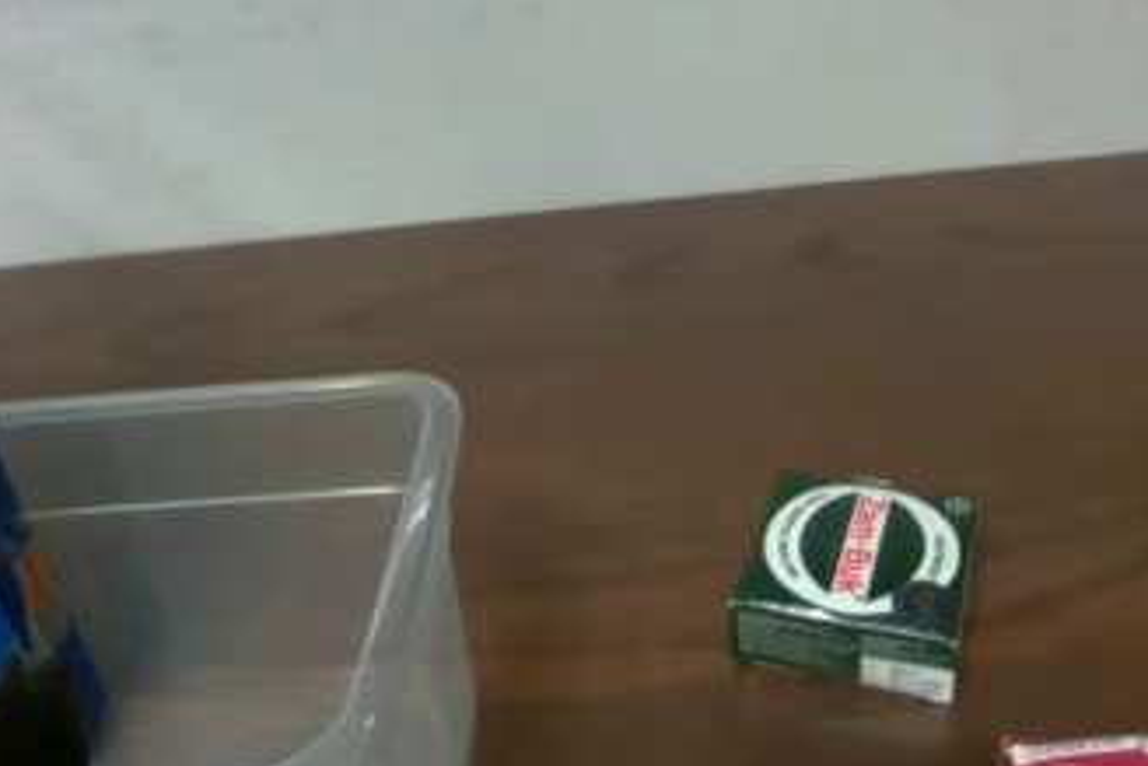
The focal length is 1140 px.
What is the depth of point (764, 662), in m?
0.321
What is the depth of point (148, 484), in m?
0.304
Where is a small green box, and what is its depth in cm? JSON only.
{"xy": [852, 589], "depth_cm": 31.5}
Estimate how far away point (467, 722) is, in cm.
30.3
